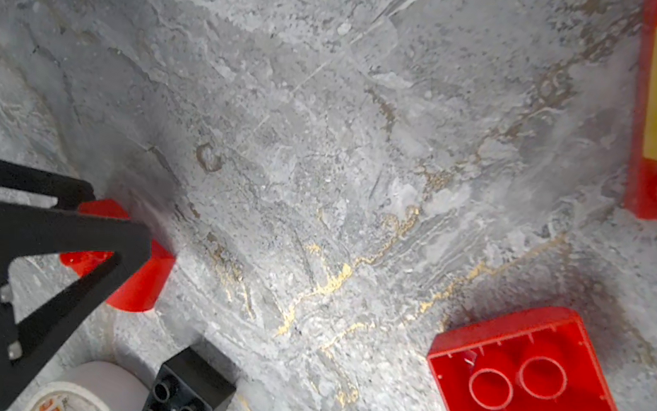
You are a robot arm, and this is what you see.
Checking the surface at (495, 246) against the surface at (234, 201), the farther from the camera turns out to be the surface at (234, 201).
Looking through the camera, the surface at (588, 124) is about 15.5 centimeters away.
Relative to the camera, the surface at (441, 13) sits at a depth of 16.7 centimeters.
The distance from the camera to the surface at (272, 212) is 20.0 centimeters.
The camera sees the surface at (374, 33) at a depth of 17.6 centimeters.
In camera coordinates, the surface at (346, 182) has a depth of 18.6 centimeters.
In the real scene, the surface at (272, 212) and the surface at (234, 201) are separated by 1.9 centimeters, point to point.
